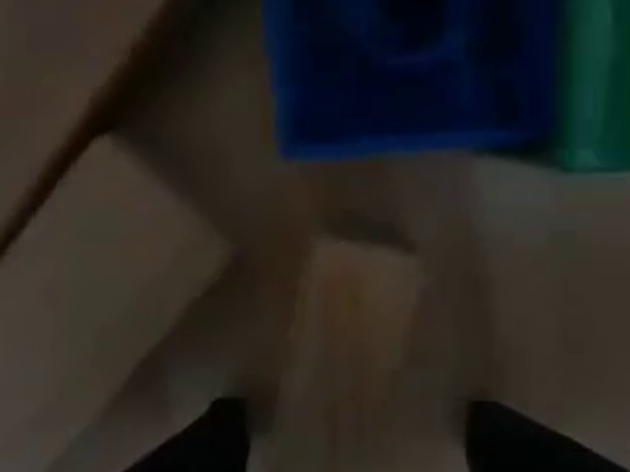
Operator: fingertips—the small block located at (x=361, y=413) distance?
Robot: around 0.4 cm
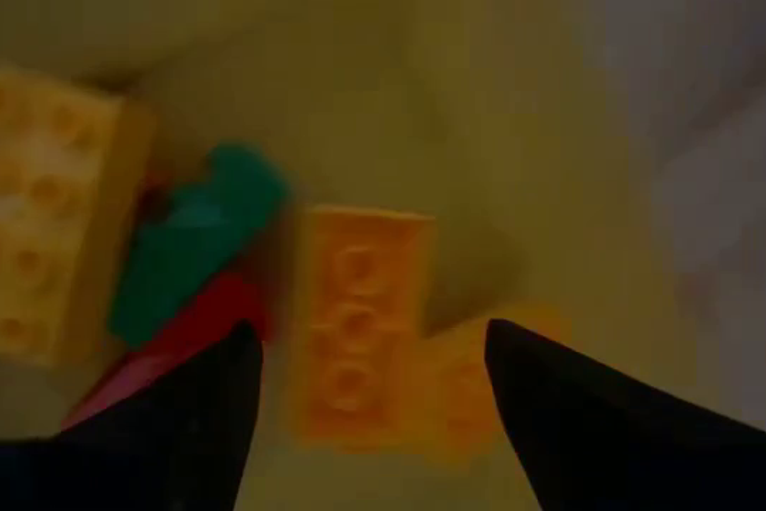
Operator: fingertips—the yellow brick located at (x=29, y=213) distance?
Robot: around 8.5 cm
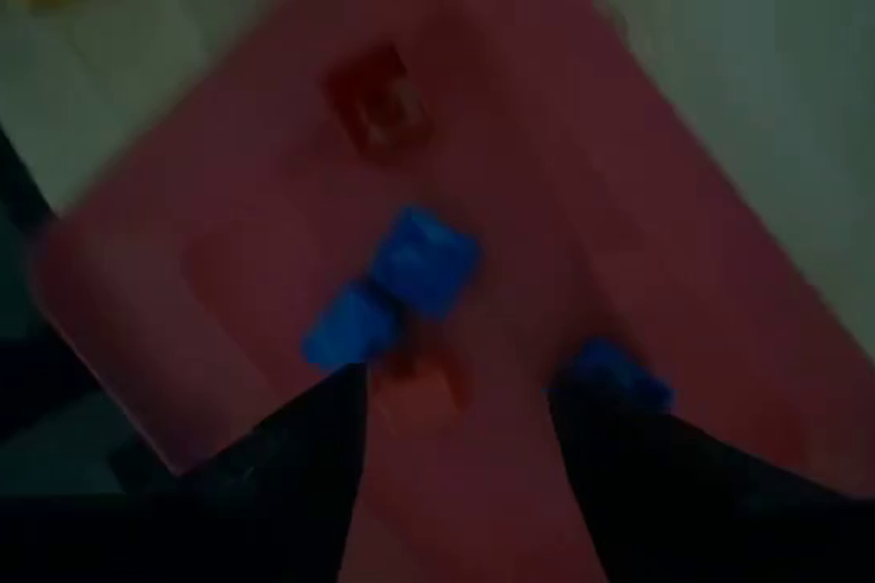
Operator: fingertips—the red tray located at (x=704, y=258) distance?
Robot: around 14.1 cm
